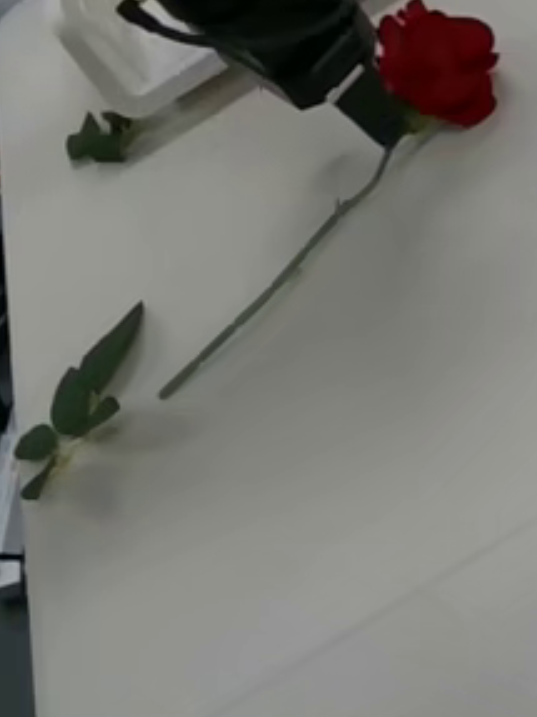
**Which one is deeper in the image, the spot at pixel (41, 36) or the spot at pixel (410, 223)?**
the spot at pixel (41, 36)

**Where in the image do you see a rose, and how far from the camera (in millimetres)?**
(440, 63), 593 mm

